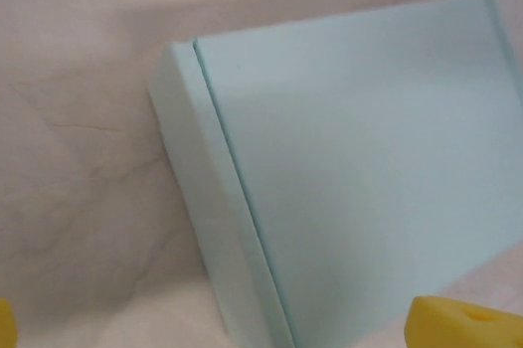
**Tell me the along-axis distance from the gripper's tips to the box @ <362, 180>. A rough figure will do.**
Along the tool axis, the box @ <362, 180> sits beyond the tool tip by 2 inches.

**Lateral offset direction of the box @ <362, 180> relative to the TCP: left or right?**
Aligning the TCP with the box @ <362, 180> requires a shift to the right.

